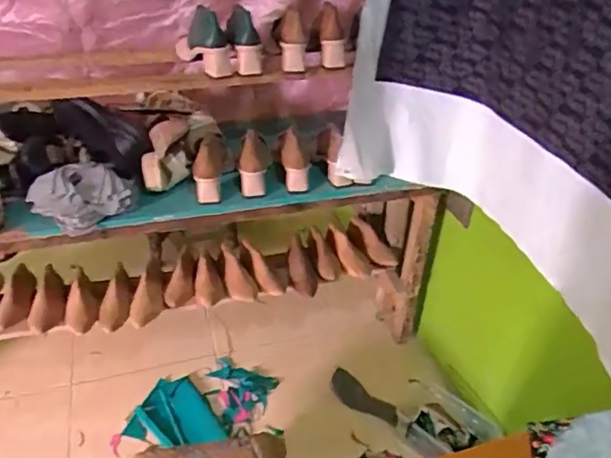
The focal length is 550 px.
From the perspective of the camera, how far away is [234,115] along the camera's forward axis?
1.817 metres

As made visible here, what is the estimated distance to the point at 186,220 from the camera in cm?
122.1

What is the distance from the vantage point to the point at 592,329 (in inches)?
42.26

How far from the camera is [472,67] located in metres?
1.271

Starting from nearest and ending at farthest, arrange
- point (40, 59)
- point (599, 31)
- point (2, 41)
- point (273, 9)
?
1. point (599, 31)
2. point (40, 59)
3. point (2, 41)
4. point (273, 9)

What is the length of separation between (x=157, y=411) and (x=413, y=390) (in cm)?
72.8

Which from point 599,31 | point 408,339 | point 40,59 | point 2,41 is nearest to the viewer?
point 599,31

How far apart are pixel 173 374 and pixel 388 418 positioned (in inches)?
24.63

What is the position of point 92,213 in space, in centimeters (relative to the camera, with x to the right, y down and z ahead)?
(-43.9, -3.1, 115.1)

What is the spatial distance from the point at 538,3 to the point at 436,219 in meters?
0.587

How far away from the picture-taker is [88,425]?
1.491 metres

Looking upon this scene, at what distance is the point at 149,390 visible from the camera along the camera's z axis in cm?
155.6

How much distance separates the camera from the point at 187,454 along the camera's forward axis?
110.6 centimetres

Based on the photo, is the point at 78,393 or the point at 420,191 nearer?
the point at 420,191

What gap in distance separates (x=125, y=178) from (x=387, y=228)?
0.778 m

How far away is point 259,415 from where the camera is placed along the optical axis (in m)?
1.537

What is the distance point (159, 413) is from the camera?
152.5 centimetres

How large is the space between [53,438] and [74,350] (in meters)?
0.327

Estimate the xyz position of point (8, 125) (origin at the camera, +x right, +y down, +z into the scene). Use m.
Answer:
(-0.692, -0.240, 1.306)

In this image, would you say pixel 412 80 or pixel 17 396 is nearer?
pixel 412 80

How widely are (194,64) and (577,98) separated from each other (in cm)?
83.2

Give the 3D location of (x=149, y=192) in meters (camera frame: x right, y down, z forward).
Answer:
(-0.355, -0.083, 1.264)
